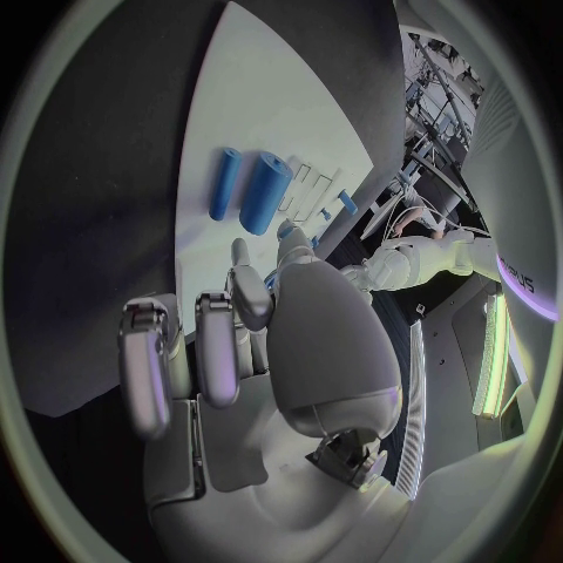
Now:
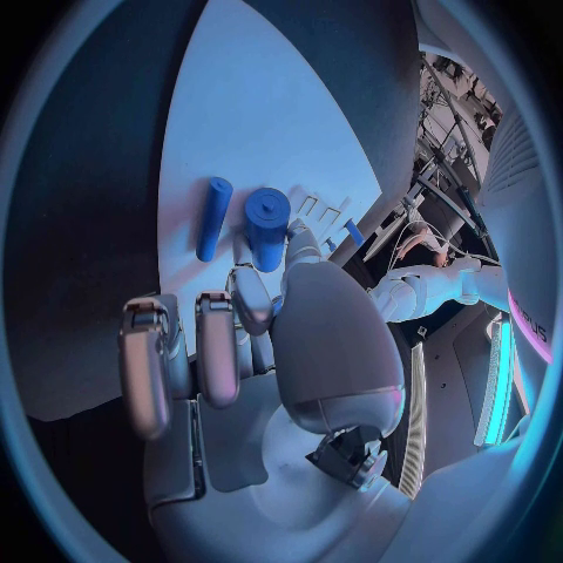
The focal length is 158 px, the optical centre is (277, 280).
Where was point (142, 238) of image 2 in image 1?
[164, 200]
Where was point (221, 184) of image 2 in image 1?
[232, 152]
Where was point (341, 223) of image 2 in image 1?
[335, 193]
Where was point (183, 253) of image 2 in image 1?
[198, 214]
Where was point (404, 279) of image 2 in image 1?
[397, 249]
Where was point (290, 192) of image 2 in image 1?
[287, 160]
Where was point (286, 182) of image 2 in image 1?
[284, 151]
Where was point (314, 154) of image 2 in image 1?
[307, 128]
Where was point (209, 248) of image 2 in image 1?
[221, 207]
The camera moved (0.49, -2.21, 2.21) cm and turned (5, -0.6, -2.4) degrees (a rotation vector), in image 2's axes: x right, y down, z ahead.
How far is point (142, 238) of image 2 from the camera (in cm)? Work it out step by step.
Match in image 1: (164, 200)
Lens distortion: too large to triangulate
Depth ≈ 8.0 cm
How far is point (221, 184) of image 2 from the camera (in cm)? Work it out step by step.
Match in image 1: (232, 152)
Lens distortion: too large to triangulate
Depth ≈ 8.0 cm
